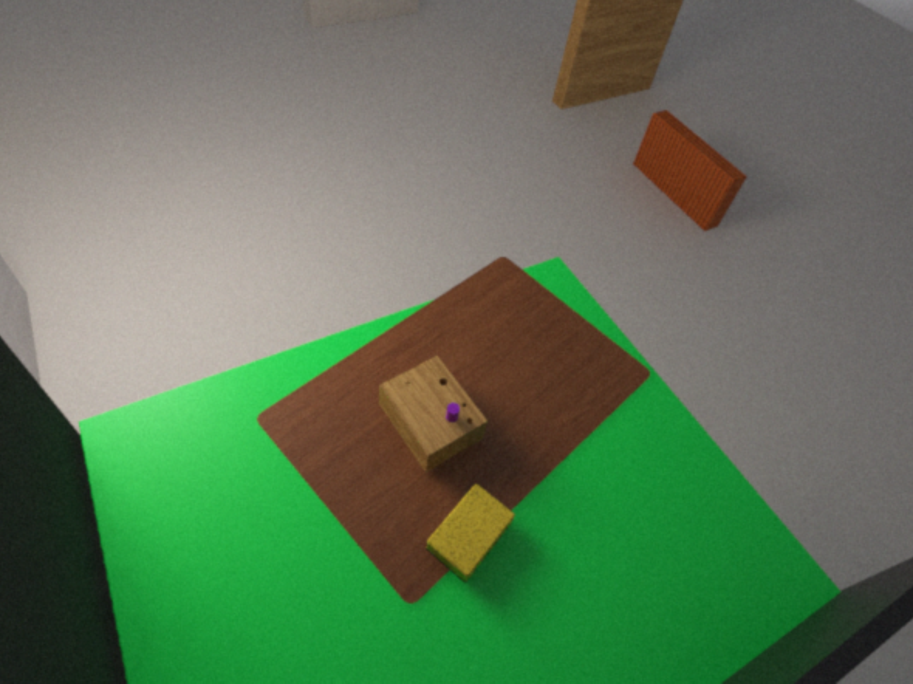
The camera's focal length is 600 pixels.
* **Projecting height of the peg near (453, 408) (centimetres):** 2.9
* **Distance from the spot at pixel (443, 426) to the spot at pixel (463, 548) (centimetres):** 18.1
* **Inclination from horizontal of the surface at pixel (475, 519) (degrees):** 0
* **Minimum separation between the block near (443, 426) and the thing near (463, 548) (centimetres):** 6.7
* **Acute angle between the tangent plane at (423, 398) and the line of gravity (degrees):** 90
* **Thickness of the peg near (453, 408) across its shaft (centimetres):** 1.9
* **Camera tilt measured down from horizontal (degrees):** 53
